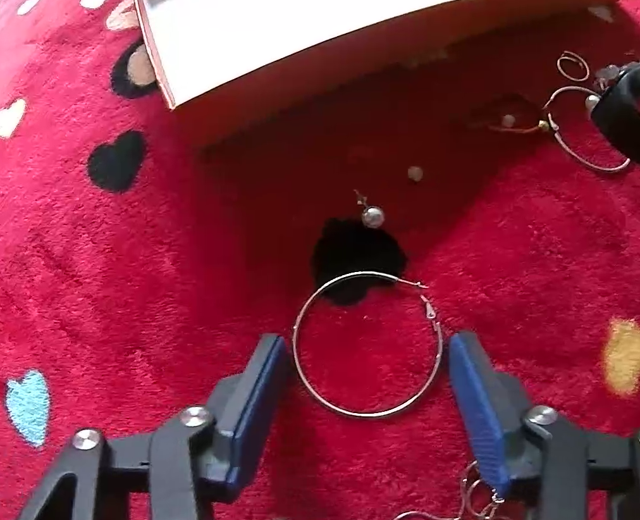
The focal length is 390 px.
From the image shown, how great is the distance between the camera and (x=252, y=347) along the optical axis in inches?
4.96

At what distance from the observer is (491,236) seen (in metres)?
0.129

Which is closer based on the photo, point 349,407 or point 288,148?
point 349,407

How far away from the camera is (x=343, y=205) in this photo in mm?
139

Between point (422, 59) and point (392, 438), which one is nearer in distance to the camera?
point (392, 438)

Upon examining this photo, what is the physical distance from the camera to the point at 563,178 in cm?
13.3

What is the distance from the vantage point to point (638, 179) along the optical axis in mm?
130

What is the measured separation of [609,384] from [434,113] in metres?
0.129

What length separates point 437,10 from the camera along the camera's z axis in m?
0.130

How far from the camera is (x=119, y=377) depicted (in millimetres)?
125

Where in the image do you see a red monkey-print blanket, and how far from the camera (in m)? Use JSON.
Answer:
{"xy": [52, 274], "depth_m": 0.140}

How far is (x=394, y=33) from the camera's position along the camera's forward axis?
134 mm

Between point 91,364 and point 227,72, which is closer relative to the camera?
point 91,364

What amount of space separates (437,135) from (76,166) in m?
0.165

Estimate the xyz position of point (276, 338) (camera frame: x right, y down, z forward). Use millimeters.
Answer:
(-13, 23, 114)

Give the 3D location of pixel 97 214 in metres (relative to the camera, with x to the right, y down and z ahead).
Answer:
(-0.096, -0.018, 0.147)

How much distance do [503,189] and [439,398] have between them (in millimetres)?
81

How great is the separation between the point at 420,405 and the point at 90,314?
0.126 meters
